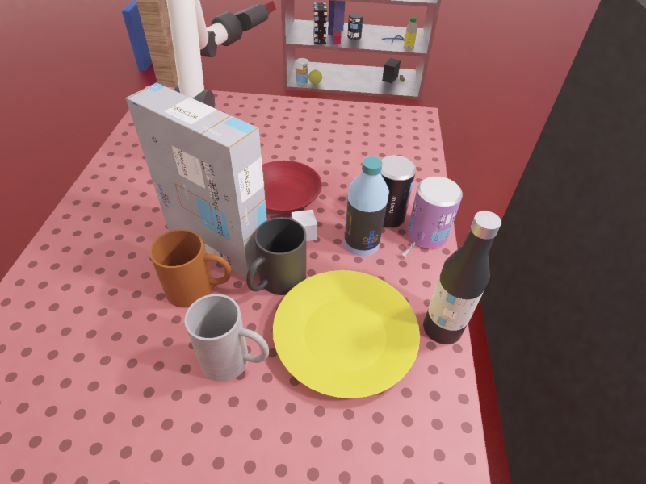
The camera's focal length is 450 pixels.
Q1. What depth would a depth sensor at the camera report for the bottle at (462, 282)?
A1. 56.3 cm.

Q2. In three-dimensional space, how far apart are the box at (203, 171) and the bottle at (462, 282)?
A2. 37.4 cm.

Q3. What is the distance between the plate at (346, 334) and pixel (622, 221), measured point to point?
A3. 53.2 cm.

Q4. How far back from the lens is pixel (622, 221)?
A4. 78.2 cm.

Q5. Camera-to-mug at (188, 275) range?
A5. 64.6 cm.

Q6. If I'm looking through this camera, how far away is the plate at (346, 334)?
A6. 66.8 cm.

